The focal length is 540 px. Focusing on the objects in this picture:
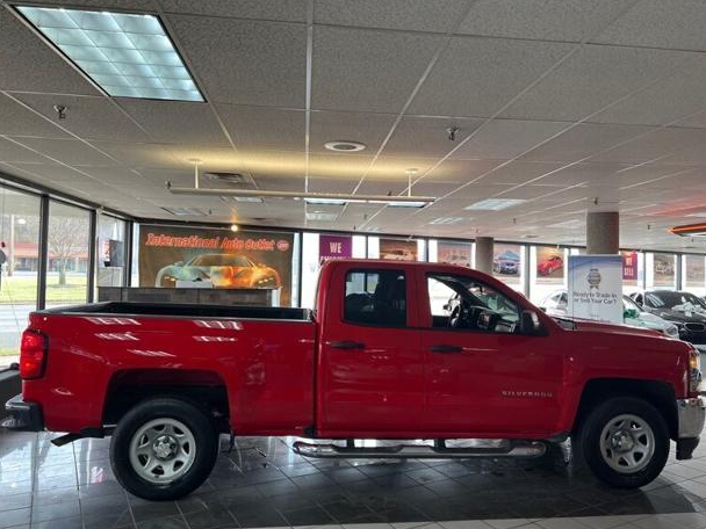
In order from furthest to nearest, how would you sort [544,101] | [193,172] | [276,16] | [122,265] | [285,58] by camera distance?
[122,265] → [193,172] → [544,101] → [285,58] → [276,16]

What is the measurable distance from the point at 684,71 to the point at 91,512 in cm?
521

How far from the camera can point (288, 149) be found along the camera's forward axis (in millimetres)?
6425

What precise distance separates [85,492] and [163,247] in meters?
12.2

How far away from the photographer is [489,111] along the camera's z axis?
15.8 feet

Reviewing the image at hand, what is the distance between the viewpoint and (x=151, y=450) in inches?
157

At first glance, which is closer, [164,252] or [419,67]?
[419,67]

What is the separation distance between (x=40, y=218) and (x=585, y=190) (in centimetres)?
958

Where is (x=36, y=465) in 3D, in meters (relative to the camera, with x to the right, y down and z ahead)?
(-2.68, 1.71, 4.60)

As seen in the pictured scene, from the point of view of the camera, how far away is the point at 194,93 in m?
4.53

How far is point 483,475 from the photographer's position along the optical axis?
463 cm

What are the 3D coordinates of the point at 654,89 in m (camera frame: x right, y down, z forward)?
(2.37, -1.37, 4.19)

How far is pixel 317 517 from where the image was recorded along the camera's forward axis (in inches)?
147

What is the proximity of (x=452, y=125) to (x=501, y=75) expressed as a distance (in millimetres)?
1279

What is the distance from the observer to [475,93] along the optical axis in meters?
4.37

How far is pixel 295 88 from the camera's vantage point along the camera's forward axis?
4.35m

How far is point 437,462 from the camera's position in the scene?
16.2 ft

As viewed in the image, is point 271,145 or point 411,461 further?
point 271,145

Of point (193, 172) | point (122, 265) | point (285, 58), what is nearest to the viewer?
point (285, 58)

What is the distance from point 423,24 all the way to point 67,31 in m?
2.27

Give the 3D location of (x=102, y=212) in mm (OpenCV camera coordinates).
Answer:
(-6052, -1250, 13069)

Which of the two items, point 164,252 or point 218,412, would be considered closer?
point 218,412

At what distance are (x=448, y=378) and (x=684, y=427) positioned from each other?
2.02 meters
